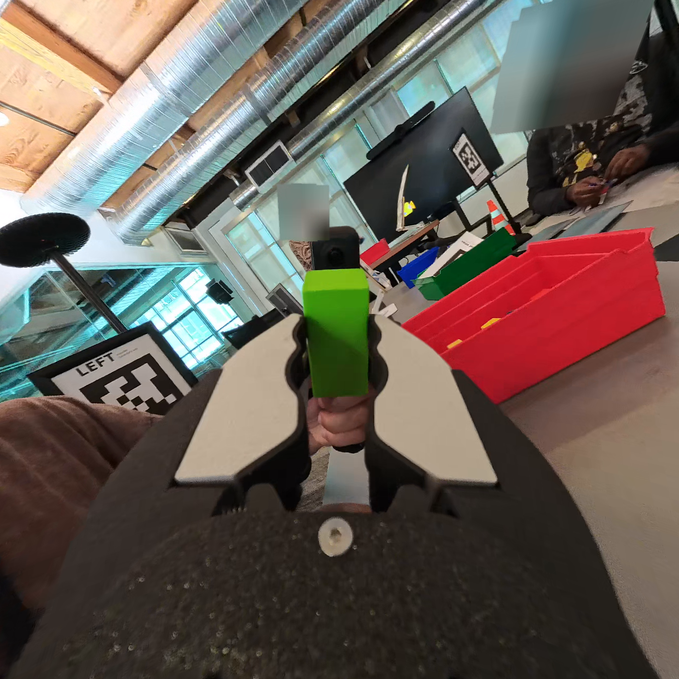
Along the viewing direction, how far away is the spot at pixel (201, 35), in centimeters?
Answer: Approx. 205.7 cm
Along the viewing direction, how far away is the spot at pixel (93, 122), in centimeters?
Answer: Approx. 231.0 cm
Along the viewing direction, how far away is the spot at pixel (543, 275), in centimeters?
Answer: Approx. 48.9 cm
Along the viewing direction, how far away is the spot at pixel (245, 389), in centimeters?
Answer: Approx. 8.4 cm
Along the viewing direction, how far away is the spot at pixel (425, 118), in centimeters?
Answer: Approx. 333.0 cm
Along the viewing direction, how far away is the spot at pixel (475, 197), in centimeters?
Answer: Approx. 462.7 cm
